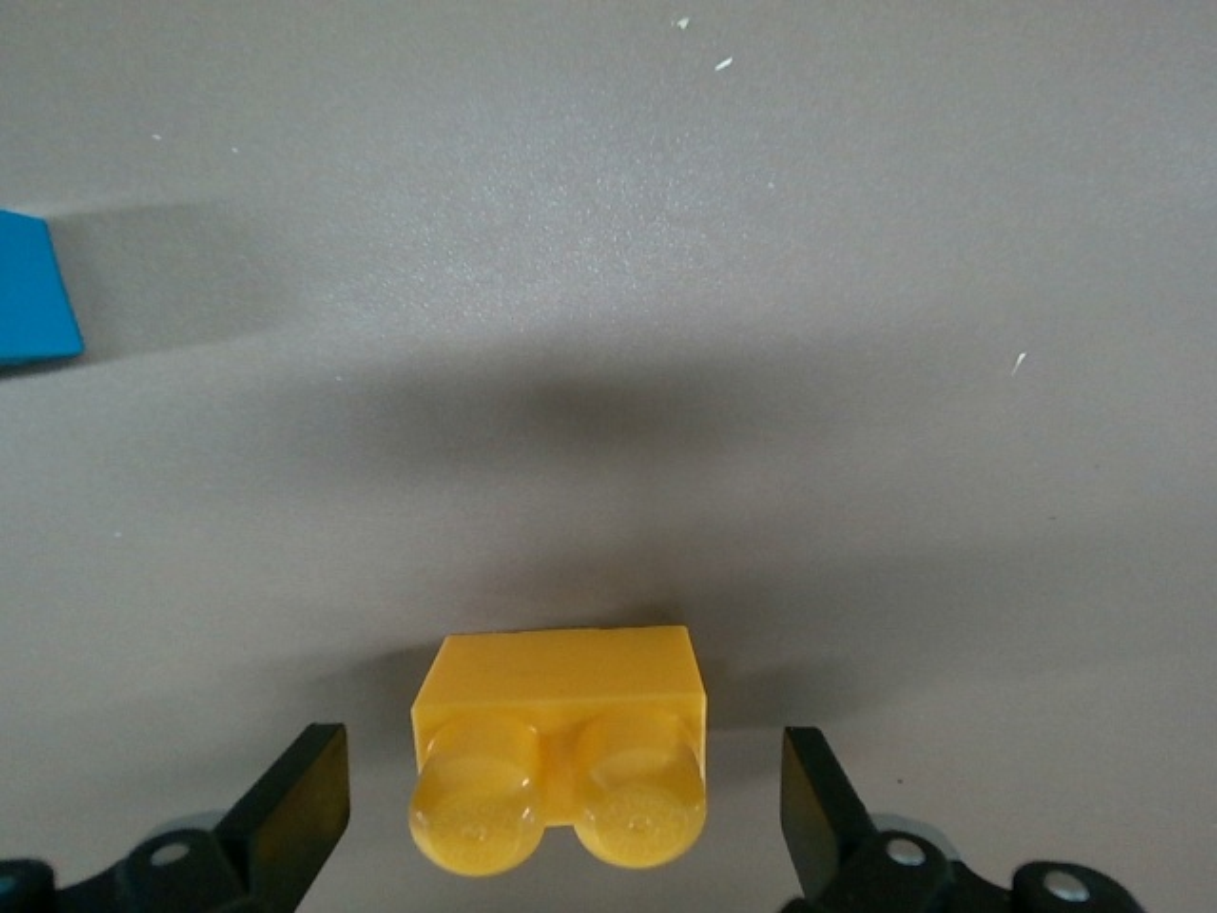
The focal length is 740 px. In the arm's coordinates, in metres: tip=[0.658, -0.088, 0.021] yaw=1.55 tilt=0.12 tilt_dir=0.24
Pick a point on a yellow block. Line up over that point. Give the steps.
Yellow block: pixel (561, 744)
Going straight down, the gripper lands at: (568, 743)
Offset right in the image: about -0.001 m
Offset up in the image: about 0.006 m
Image right, in the arm's axes = (cos(yaw), sin(yaw)) = (cos(1.55), sin(1.55)) = (0.021, 1.000)
Image up, in the arm's axes = (-sin(yaw), cos(yaw)) = (-1.000, 0.021)
Move = offset right * image right + offset up * image up = -0.001 * (0.021, 1.000) + 0.006 * (-1.000, 0.021) = (-0.006, -0.001) m
New position = tip + move = (0.658, -0.088) + (-0.006, -0.001) = (0.652, -0.089) m
Distance to move = sqrt((-0.006)^2 + (-0.001)^2) = 0.006 m
Already lined up (within 0.02 m)? 0.006 < 0.02, so yes
